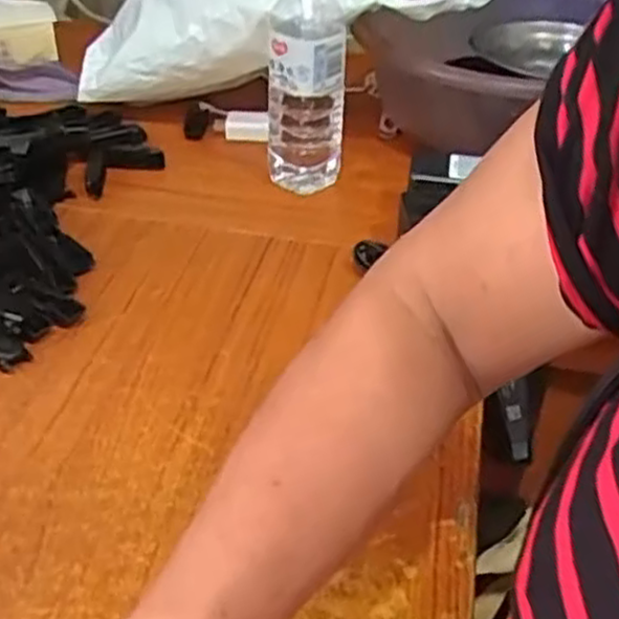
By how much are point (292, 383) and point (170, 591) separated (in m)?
0.10

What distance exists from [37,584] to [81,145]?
468 millimetres

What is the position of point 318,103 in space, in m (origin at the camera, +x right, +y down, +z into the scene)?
(0.009, -0.186, 0.706)

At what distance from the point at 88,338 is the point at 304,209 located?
0.823 feet

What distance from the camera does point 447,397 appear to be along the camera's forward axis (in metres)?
0.35

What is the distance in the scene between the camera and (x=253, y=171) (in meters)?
0.78

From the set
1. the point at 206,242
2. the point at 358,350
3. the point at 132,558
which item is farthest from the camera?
the point at 206,242

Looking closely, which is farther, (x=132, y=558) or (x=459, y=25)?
(x=459, y=25)

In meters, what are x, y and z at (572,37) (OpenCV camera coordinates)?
(0.304, -0.315, 0.905)

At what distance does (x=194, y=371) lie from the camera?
21.36 inches

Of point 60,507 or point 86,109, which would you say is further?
point 86,109

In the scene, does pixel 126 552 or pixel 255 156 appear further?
pixel 255 156

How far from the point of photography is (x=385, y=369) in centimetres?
33.1

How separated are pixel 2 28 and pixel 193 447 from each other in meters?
0.68

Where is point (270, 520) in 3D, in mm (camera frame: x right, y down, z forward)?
(-14, 79, 300)

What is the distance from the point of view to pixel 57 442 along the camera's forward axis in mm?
488

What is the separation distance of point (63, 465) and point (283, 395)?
0.668ft

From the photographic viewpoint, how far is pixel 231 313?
59.5 cm

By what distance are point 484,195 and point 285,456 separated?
131 millimetres

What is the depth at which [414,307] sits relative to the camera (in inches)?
13.30

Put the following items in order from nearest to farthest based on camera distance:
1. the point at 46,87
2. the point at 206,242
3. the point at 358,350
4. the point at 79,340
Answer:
the point at 358,350 → the point at 79,340 → the point at 206,242 → the point at 46,87

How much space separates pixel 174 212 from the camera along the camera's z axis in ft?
2.30

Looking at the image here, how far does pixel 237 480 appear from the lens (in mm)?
313
